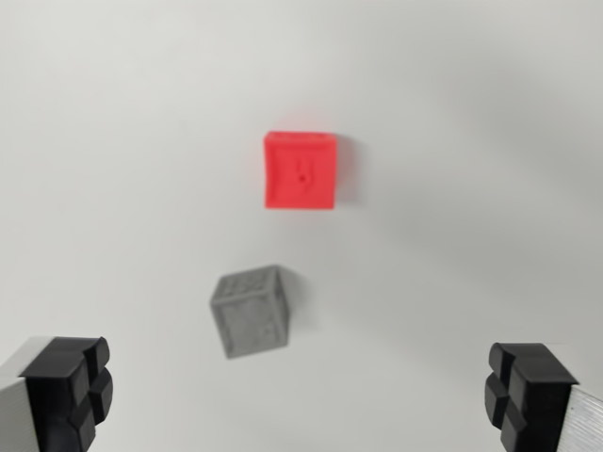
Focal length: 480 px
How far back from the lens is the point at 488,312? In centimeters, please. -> Roughly 44.7 centimeters.
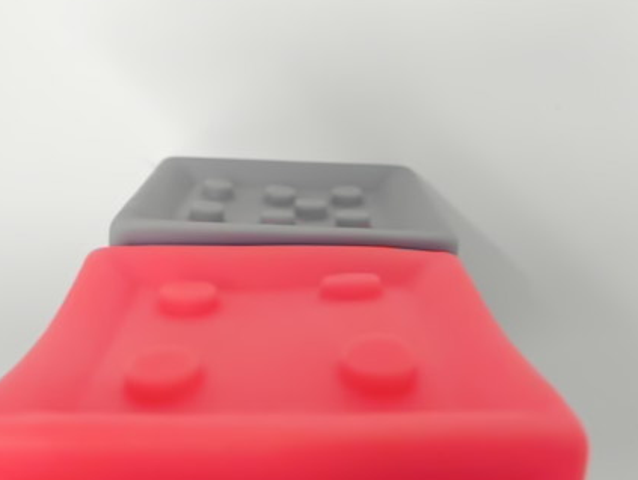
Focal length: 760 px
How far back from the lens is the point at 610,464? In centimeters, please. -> Roughly 19.0 centimeters.
